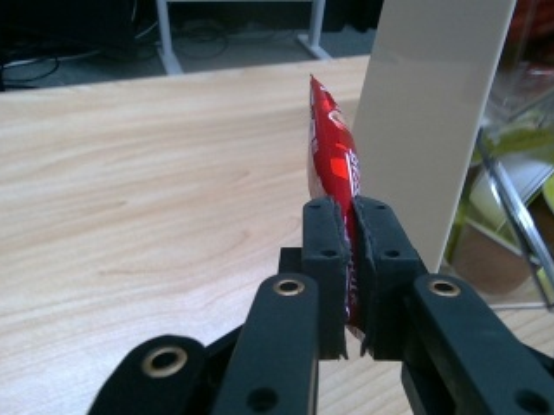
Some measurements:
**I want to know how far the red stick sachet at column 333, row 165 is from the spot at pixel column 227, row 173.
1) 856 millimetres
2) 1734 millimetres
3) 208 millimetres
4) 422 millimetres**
3) 208 millimetres

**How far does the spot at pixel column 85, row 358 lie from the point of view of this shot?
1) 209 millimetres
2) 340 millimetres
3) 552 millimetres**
1) 209 millimetres

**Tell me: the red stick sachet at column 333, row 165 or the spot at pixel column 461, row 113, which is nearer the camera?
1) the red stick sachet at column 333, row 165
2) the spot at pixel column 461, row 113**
1) the red stick sachet at column 333, row 165

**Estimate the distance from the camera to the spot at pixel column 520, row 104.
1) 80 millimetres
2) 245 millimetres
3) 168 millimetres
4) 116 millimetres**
3) 168 millimetres

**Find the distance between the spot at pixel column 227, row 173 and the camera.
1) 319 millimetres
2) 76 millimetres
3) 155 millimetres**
1) 319 millimetres

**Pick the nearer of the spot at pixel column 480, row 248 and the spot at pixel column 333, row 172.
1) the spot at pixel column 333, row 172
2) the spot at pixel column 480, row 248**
1) the spot at pixel column 333, row 172

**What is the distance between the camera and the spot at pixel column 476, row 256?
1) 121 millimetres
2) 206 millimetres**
2) 206 millimetres

